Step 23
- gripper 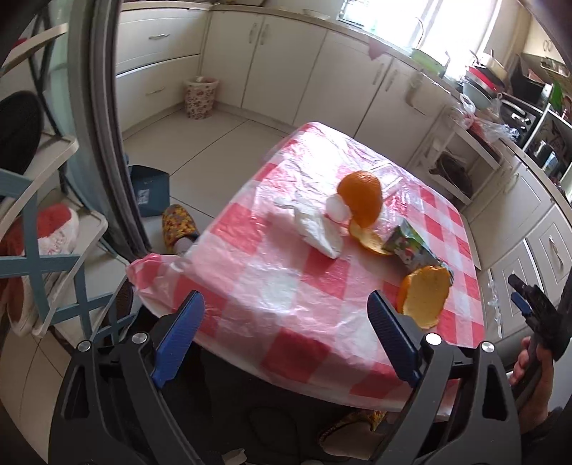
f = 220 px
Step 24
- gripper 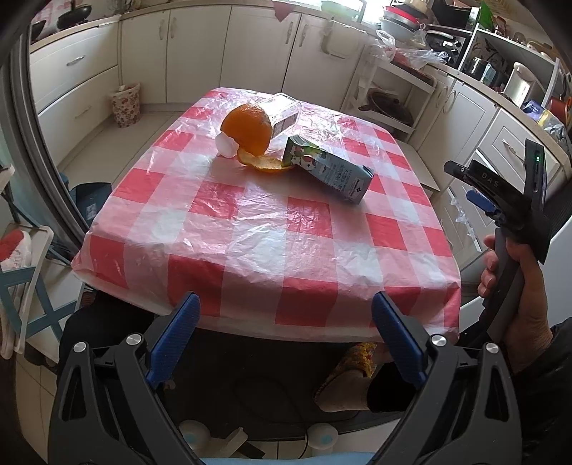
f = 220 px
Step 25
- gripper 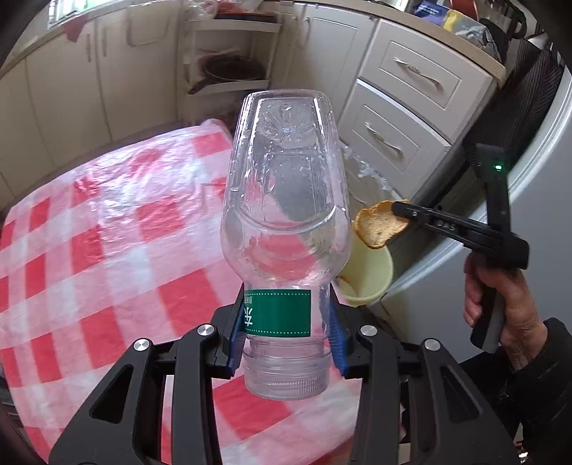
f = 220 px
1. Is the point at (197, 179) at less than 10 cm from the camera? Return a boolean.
False
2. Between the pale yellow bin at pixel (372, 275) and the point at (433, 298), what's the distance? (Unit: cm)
I get 18.2 cm.
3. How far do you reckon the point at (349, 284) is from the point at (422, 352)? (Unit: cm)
62.2 cm
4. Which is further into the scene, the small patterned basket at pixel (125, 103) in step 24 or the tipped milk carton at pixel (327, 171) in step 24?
That would be the small patterned basket.
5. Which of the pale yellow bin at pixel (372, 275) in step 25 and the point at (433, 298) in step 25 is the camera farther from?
The pale yellow bin at pixel (372, 275) in step 25 is the farther one.
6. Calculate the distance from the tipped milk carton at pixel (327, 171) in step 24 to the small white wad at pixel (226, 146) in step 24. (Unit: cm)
~14.2 cm
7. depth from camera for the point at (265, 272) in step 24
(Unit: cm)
Close to 20.1 cm.
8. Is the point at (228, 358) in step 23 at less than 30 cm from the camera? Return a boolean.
True
